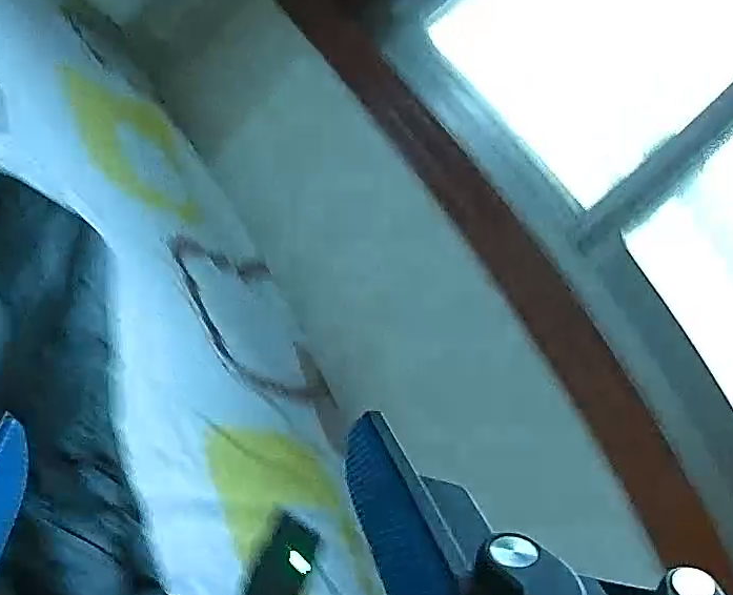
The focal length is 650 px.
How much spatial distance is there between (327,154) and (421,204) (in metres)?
0.166

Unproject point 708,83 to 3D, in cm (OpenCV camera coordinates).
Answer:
(56.5, -31.6, 89.3)

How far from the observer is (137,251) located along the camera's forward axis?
2.077 ft

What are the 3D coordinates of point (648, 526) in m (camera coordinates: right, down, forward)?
(0.346, 0.263, 0.684)

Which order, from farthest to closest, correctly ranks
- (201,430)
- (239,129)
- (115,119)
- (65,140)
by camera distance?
(239,129)
(115,119)
(65,140)
(201,430)

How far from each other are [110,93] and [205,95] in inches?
8.49

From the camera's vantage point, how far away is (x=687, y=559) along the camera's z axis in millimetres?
654

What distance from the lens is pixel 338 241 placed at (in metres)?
0.894

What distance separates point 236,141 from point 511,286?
0.489 metres

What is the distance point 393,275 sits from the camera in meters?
0.857

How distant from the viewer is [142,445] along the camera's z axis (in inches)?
17.58

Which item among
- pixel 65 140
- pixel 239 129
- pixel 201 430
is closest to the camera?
pixel 201 430

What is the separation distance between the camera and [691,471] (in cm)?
73.4

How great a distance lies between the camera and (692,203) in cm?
87.6

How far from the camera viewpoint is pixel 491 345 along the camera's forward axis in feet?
2.606

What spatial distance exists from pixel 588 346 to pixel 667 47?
532 mm

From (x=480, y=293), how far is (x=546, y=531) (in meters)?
0.302

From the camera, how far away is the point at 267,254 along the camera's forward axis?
928mm

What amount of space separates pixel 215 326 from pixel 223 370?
5.9 cm

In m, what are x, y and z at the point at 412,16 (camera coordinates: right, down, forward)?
(0.101, -0.482, 1.062)

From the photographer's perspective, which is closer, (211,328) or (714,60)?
(211,328)

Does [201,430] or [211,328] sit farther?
[211,328]

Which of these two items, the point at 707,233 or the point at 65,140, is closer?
the point at 65,140
